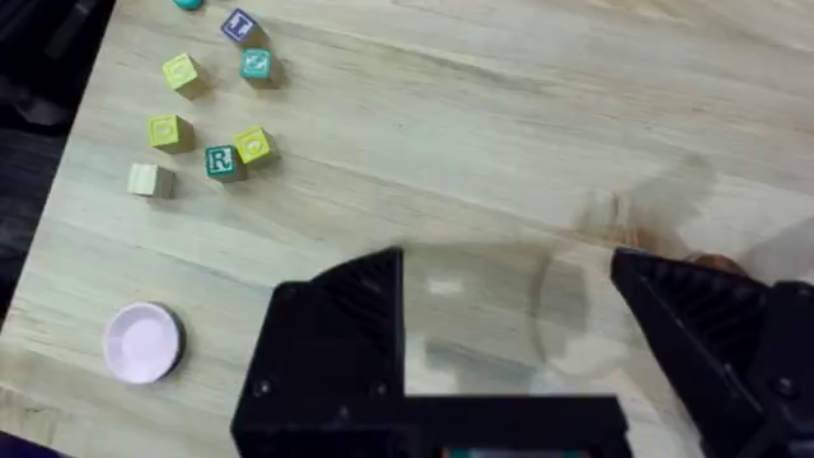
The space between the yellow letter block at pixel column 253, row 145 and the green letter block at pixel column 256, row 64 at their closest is 4.9 centimetres.
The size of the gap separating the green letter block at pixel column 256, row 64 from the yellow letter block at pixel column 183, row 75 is 4.5 centimetres.
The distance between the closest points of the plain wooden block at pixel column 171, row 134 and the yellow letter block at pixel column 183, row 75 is 2.9 centimetres.
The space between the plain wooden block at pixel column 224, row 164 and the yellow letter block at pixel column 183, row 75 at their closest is 7.5 centimetres.
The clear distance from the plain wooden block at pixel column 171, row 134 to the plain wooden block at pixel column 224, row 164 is 3.5 centimetres.
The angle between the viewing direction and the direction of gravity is 9 degrees.
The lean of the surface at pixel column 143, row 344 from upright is 89 degrees.
